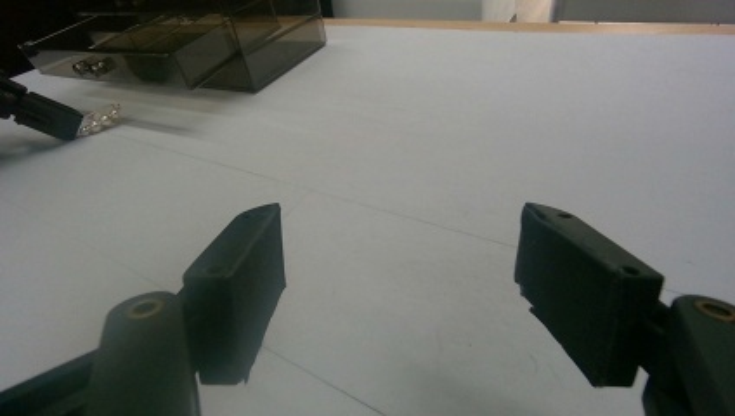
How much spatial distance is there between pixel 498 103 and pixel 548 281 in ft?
0.73

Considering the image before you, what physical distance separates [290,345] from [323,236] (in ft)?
0.20

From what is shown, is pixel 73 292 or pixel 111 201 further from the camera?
pixel 111 201

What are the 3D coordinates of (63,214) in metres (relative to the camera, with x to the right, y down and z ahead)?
(-0.199, 0.004, 0.245)

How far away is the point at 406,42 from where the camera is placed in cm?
40.7

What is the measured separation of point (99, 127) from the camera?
33.3cm

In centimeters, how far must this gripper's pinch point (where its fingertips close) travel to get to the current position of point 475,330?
6.5

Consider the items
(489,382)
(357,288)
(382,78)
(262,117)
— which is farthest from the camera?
(382,78)

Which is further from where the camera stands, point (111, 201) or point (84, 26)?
point (84, 26)

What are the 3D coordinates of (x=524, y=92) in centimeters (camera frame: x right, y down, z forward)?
(12.1, -8.8, 28.9)

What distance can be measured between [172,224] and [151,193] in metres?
0.04

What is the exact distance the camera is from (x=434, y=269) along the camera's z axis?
0.568 feet

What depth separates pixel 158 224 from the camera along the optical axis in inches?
8.80

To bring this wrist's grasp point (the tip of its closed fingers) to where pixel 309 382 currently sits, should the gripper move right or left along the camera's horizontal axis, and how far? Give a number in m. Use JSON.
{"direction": "left", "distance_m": 0.030}

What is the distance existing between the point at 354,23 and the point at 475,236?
440 mm

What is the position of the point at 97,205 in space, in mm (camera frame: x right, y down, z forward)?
(-178, -1, 248)

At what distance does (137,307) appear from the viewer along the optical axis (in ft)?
0.21

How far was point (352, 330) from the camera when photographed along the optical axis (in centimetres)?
15.5

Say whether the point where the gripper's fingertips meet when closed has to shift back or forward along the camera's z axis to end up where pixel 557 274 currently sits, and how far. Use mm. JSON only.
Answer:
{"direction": "back", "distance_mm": 27}

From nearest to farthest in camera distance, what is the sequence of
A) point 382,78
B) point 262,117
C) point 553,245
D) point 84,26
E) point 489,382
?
point 553,245
point 489,382
point 262,117
point 382,78
point 84,26

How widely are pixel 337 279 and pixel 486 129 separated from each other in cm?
15.3

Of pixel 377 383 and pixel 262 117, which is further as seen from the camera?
pixel 262 117

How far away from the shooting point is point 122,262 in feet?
0.67

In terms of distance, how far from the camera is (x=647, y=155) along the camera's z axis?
21.5 cm

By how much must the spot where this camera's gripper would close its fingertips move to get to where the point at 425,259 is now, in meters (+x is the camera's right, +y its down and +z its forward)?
(0.019, 0.018, 0.066)

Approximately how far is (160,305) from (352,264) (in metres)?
0.12

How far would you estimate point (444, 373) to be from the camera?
0.14 meters
